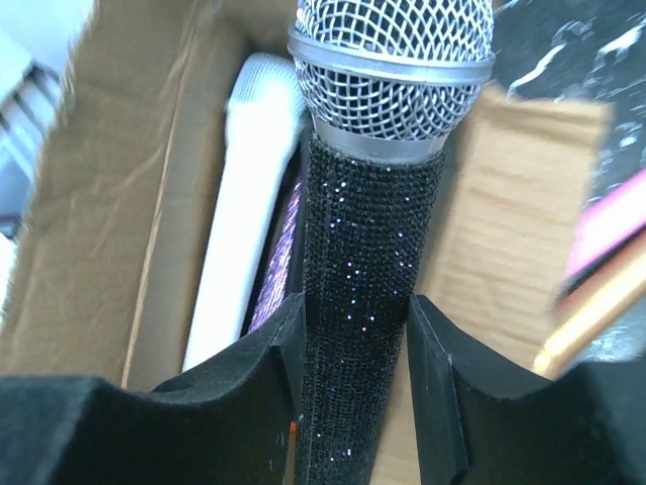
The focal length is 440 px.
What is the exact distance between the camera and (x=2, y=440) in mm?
33

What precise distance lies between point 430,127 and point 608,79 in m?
0.320

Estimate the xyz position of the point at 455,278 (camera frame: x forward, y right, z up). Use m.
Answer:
(0.187, 0.058, -0.016)

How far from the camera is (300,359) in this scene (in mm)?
123

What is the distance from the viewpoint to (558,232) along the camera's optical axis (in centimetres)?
17.2

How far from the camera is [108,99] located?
186 mm

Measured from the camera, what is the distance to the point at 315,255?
0.442 feet

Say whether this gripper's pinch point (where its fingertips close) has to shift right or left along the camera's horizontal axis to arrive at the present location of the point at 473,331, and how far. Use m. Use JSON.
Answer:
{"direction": "right", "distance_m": 0.059}

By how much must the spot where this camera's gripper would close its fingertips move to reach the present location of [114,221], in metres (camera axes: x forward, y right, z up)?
(0.062, -0.102, 0.029)

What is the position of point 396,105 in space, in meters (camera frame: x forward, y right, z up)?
(0.100, 0.017, 0.031)

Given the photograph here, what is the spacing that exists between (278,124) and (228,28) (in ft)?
0.178

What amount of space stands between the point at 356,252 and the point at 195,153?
14.4 cm

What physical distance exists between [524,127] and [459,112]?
0.288 ft

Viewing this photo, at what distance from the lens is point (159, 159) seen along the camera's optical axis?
0.219 m

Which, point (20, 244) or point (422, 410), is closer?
point (422, 410)

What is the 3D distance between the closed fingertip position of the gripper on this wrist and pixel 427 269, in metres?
0.059

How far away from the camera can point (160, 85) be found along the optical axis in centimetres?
20.3

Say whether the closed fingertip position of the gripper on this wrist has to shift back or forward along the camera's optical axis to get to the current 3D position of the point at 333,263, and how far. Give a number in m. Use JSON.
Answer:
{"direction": "back", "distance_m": 0.020}

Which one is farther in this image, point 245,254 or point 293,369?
point 245,254

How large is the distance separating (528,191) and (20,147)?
0.544 meters

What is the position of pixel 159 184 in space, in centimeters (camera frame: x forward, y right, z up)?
(22.5, -8.0, 2.9)

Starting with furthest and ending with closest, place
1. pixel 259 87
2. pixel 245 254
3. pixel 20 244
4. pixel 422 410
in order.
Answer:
pixel 245 254 > pixel 259 87 > pixel 20 244 > pixel 422 410

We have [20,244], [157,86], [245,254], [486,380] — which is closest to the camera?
[486,380]

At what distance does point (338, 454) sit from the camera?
15.9 centimetres

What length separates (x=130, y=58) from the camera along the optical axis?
185 millimetres

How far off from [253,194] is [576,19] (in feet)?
1.011
